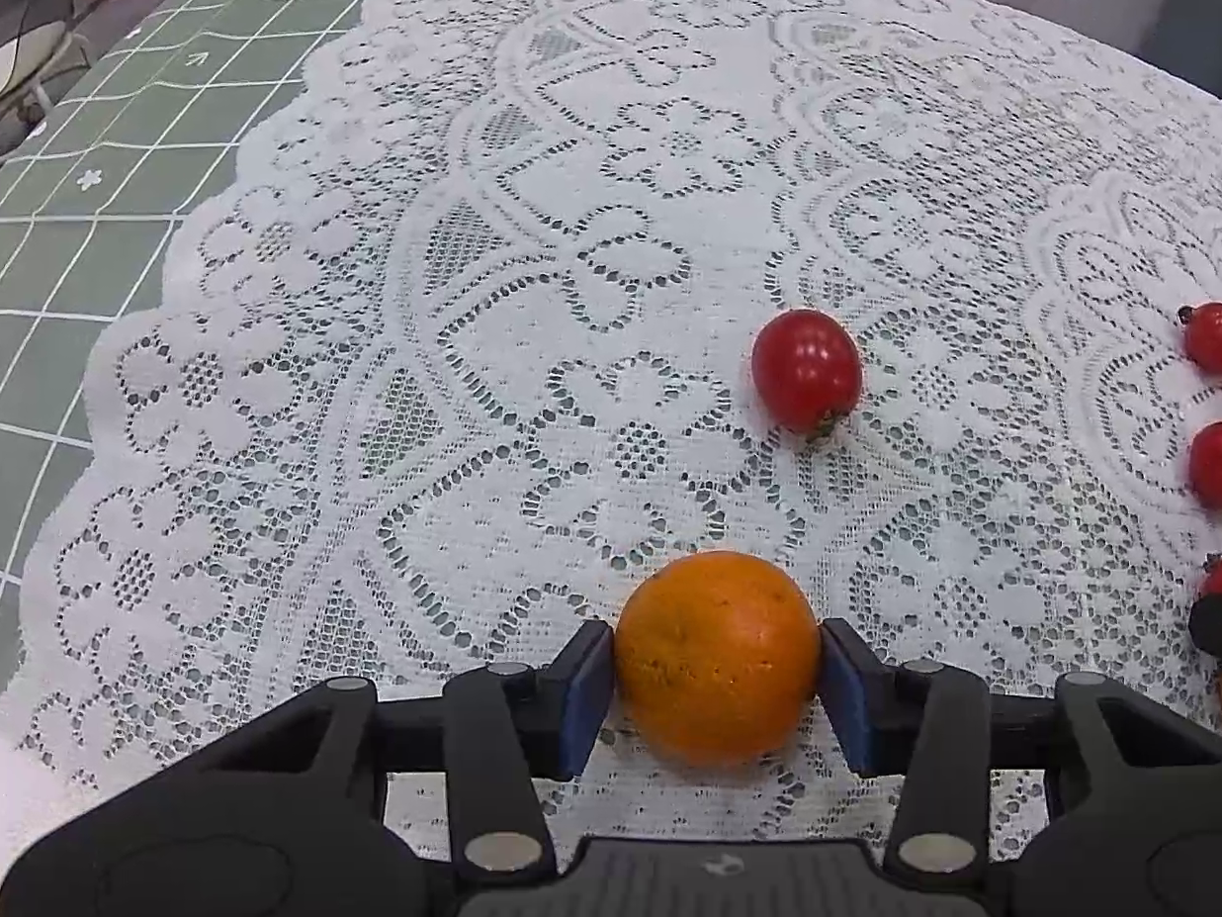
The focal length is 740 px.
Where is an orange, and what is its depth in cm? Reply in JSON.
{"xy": [716, 656], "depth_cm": 13.2}
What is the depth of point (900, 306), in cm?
24.6
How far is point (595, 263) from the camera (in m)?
0.234
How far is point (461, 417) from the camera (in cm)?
19.9
